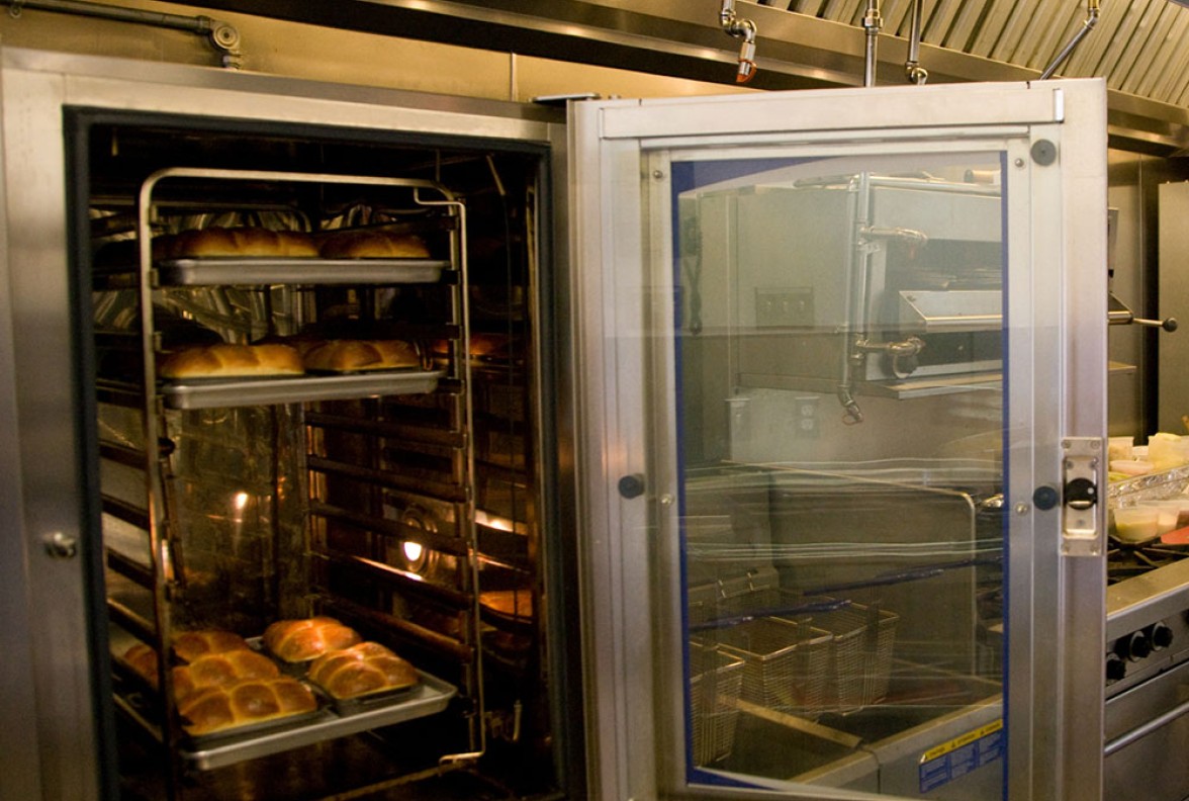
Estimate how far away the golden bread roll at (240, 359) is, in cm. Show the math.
Endpoints: (160, 363), (301, 358)
True span ≈ 22.8 cm
Span in pixels = √((301 - 160)² + (363 - 358)²) = 141 px
Focal length ≈ 1180 px
Distance from the camera = focal length · true span / span in pixels = 1180 · 22.8 / 141 = 190.8 cm
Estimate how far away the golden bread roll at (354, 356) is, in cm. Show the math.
Endpoints: (302, 356), (421, 356)
True span ≈ 20.9 cm
Span in pixels = 421 - 302 = 119 px
Distance from the camera = focal length · true span / span in pixels = 1180 · 20.9 / 119 = 207.2 cm
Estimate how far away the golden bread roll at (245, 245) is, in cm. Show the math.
Endpoints: (153, 244), (317, 242)
True span ≈ 27.0 cm
Span in pixels = √((317 - 153)² + (244 - 242)²) = 164 px
Distance from the camera = focal length · true span / span in pixels = 1180 · 27.0 / 164 = 194.3 cm
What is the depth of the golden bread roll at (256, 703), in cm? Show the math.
Endpoints: (179, 718), (312, 690)
True span ≈ 22.2 cm
Span in pixels = √((312 - 179)² + (718 - 690)²) = 136 px
Distance from the camera = focal length · true span / span in pixels = 1180 · 22.2 / 136 = 192.6 cm
